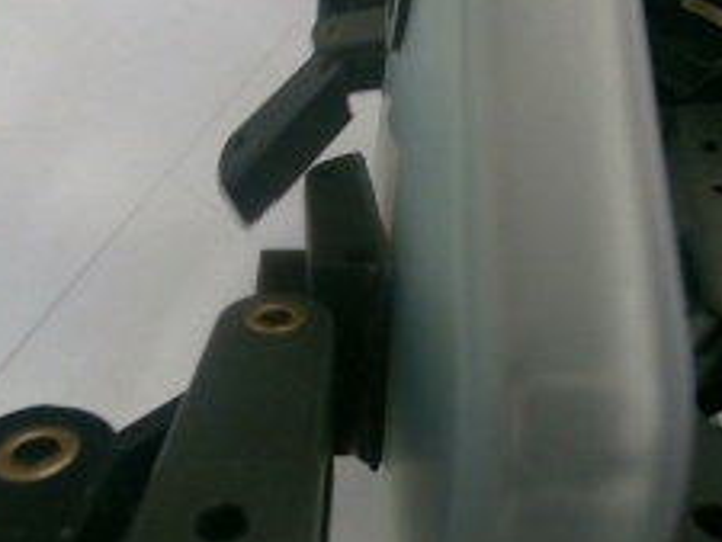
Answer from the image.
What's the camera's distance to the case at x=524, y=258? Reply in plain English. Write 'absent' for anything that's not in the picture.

The image puts the case at x=524, y=258 at a depth of 58 mm.

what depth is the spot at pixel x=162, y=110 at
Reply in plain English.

In camera coordinates, the spot at pixel x=162, y=110 has a depth of 339 mm.

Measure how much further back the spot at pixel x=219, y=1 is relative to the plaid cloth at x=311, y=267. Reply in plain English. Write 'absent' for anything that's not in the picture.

absent

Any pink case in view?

No

